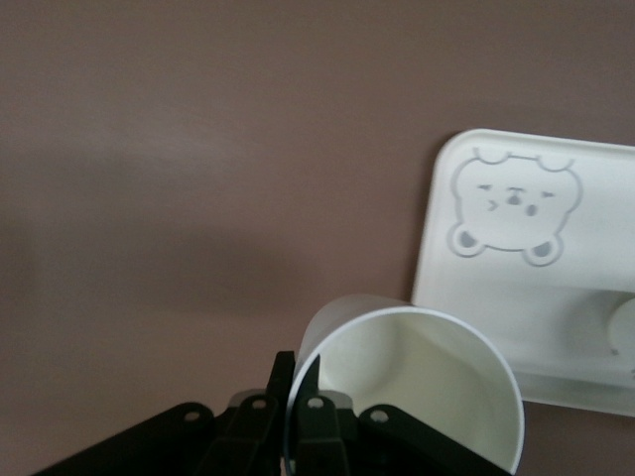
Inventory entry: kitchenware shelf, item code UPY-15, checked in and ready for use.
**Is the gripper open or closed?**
It is nearly closed, with its fingers on either side of a cup's wall.

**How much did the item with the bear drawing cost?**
I can't tell its price from the photo.

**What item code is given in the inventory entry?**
UPY-15

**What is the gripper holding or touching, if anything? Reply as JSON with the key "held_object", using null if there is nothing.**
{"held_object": "white cup"}

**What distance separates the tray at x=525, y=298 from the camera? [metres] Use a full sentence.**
The camera sees the tray at x=525, y=298 at a depth of 0.324m.

